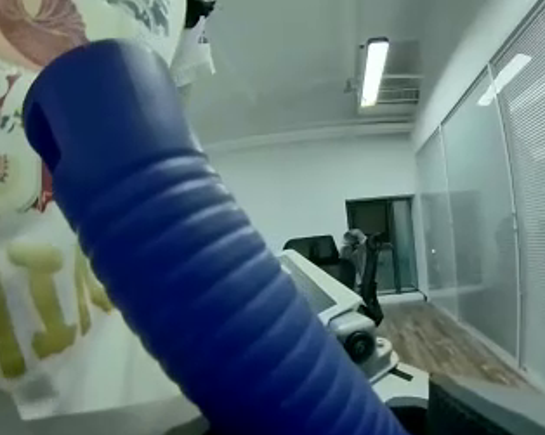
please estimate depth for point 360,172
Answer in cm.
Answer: 430.9 cm.
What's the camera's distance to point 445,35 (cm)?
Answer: 210.1 cm.
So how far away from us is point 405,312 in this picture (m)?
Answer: 3.319 m.
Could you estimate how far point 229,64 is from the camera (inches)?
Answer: 138.8 in.
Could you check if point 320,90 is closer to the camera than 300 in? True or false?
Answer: True.
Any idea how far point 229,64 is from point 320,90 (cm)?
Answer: 148.3 cm.
